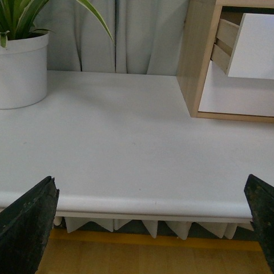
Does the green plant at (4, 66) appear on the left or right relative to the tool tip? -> Hmm, left.
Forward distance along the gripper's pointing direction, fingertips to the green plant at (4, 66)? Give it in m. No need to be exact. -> 0.35 metres in the pointing direction.
